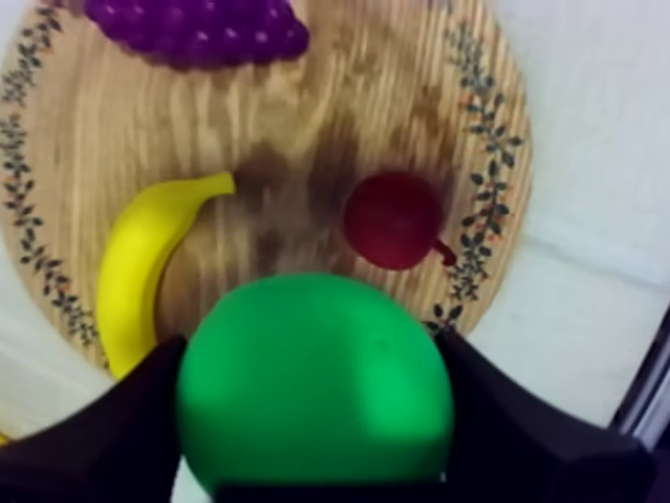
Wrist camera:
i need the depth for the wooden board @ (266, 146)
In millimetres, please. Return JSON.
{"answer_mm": 289}
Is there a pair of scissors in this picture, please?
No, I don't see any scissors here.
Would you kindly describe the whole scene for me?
A round wooden board with a leafy border sits on a white surface, holding a yellow toy banana, a bunch of purple toy grapes and a round, dark red toy fruit with a stem. In the foreground, a smooth, rounded green object is between the dark fingers of the gripper.
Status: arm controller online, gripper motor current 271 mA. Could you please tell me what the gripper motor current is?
The gripper motor current is 271 mA.
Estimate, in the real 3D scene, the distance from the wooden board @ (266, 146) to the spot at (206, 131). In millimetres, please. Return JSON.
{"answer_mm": 36}
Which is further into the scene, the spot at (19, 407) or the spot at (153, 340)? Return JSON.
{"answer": "spot at (19, 407)"}
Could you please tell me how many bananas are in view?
One banana.
